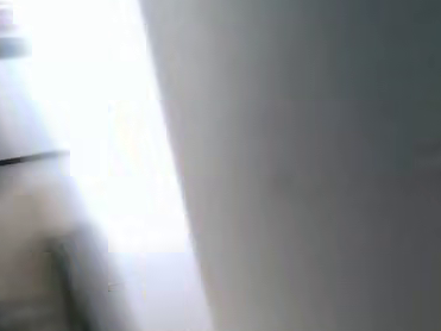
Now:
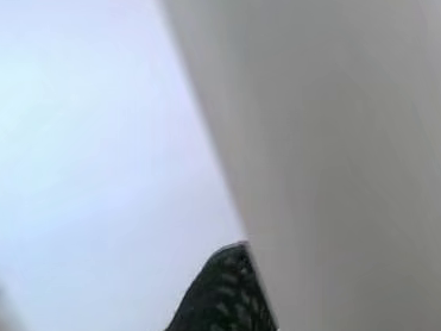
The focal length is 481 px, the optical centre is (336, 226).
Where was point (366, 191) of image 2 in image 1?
out of view
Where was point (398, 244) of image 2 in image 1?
out of view
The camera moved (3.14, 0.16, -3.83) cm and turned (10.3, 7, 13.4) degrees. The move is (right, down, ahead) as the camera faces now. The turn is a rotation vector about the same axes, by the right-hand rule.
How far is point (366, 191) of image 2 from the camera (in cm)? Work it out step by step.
In image 1: out of view, so can't triangulate
Depth ~ 5.7 cm
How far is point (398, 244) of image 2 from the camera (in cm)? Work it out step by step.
In image 1: out of view, so can't triangulate
Depth ~ 5.8 cm
